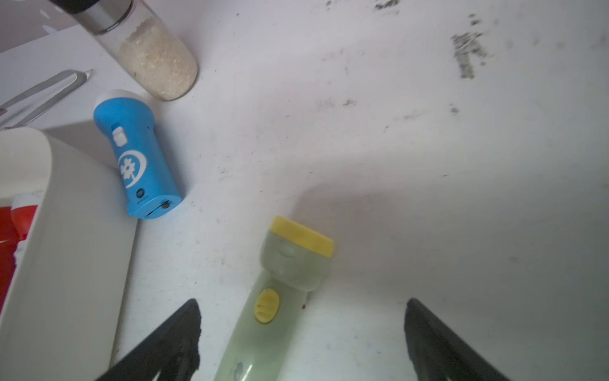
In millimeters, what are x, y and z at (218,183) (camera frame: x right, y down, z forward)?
(-79, -4, 200)

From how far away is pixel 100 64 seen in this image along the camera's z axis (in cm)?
29.6

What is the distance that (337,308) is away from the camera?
0.15 m

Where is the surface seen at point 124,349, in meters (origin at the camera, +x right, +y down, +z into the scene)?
(-0.145, 0.122, 0.173)

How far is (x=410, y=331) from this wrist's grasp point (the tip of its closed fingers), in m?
0.05

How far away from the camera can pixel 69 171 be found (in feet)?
0.48

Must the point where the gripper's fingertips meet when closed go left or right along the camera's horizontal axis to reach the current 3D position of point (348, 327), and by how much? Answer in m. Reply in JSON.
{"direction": "right", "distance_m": 0.031}

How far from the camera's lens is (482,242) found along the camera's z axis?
0.14 meters

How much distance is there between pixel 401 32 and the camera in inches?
8.08

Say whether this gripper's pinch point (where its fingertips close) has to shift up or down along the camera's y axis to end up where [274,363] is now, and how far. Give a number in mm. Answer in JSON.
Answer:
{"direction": "down", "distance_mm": 42}

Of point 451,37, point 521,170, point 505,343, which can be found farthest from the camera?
point 451,37

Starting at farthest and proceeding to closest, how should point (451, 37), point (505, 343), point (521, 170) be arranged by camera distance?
1. point (451, 37)
2. point (521, 170)
3. point (505, 343)

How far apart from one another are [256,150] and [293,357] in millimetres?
157

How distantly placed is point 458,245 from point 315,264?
0.331ft

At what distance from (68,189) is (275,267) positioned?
150mm

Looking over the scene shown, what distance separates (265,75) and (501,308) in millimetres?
261

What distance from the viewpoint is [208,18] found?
0.27 meters

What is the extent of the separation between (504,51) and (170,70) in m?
0.30

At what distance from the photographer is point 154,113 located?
24.5 cm

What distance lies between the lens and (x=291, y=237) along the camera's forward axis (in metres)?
0.13

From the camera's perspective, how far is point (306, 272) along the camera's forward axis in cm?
12.5

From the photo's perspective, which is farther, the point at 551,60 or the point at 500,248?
the point at 551,60

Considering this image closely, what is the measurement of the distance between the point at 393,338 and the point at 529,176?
0.460 feet

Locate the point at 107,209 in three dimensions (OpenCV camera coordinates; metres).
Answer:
(-0.155, 0.016, 0.169)

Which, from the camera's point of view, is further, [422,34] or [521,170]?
[422,34]

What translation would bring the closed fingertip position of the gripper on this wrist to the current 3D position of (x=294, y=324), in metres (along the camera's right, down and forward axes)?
(-0.006, 0.026, 0.033)

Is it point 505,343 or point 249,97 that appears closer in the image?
point 505,343
